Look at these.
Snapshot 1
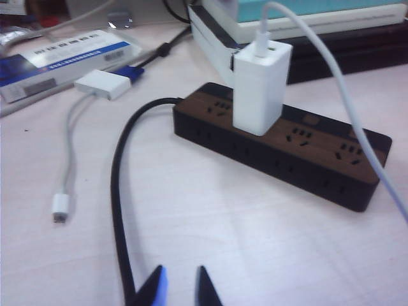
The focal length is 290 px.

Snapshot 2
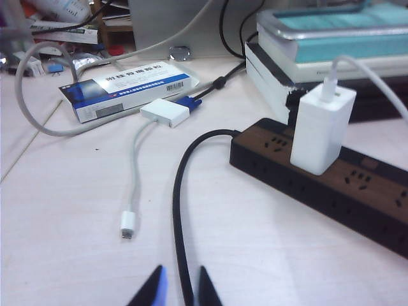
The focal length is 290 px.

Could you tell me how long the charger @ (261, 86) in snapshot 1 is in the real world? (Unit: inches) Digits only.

3.3

